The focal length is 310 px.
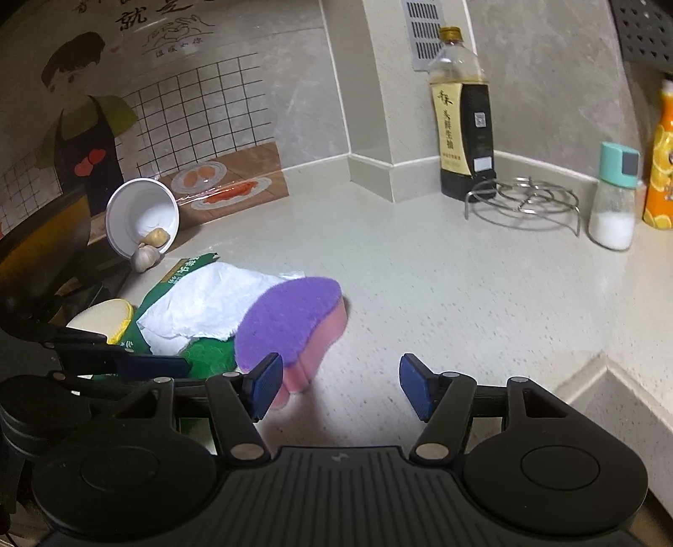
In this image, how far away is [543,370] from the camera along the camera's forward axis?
0.538ft

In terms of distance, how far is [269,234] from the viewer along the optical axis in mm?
446

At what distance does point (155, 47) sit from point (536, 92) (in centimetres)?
65.6

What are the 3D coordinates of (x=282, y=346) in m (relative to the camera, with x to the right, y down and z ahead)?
(-0.037, 0.036, 0.189)

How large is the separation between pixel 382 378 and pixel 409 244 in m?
0.19

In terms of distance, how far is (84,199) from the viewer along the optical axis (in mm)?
312

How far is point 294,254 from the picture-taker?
37.1cm

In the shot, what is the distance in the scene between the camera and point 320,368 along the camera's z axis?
208 mm

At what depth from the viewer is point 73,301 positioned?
1.177 feet

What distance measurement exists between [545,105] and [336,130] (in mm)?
400

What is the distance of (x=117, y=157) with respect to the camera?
46.0 centimetres

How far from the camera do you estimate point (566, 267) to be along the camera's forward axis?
0.25 meters

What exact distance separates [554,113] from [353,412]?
0.45 meters

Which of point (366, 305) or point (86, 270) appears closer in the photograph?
point (366, 305)

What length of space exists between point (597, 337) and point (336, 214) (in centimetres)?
38.3

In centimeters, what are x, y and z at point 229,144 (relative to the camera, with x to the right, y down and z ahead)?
(-21.5, -27.3, 53.0)

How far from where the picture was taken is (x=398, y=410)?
168 millimetres

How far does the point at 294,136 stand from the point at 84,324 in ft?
1.61

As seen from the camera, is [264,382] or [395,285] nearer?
[264,382]

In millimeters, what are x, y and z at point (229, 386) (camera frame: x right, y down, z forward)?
(-33, 29, 86)

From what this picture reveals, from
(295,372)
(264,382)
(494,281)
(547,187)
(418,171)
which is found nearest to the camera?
(264,382)

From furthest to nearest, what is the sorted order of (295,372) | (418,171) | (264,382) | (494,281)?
(418,171) → (494,281) → (295,372) → (264,382)

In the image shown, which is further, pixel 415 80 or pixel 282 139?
pixel 282 139
